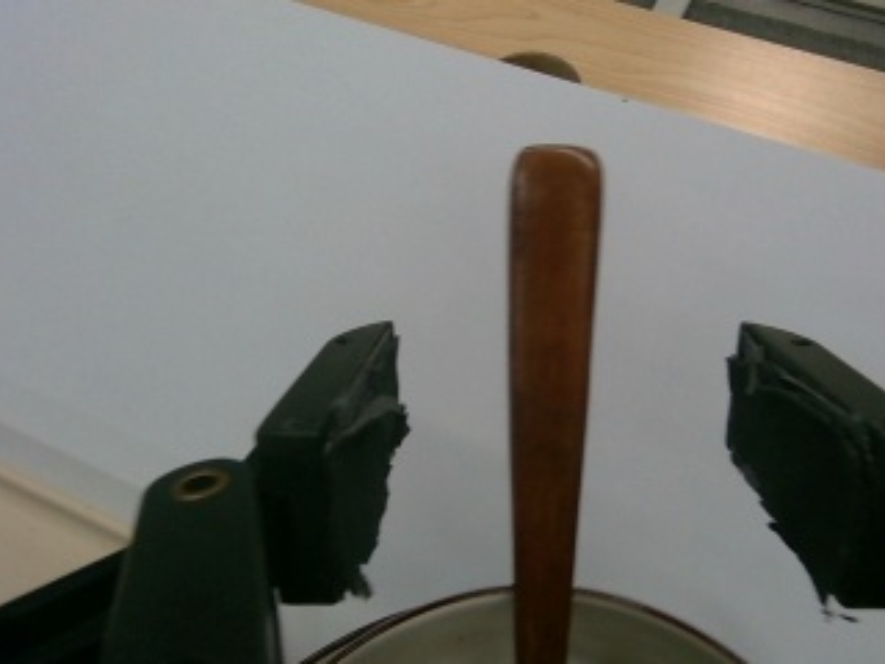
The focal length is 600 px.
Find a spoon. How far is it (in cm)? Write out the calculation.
Location: (557, 170)
Edges: (513, 405), (584, 405)
Size in the image = 584 − 513 = 71 px
Physical size ≈ 1.2 cm
Depth = focal length × physical size / size in the image = 600 × 1.2 / 71 = 10.1 cm
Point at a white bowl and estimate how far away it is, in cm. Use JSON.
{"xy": [454, 629], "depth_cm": 10.8}
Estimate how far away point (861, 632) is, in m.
0.173
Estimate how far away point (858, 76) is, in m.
0.304
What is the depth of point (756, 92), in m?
0.297
